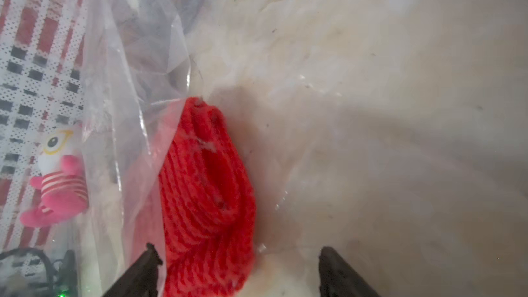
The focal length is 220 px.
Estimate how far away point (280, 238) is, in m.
0.127
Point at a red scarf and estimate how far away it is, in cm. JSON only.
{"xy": [205, 195], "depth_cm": 12.7}
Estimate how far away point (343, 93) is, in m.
0.118
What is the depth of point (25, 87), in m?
0.480
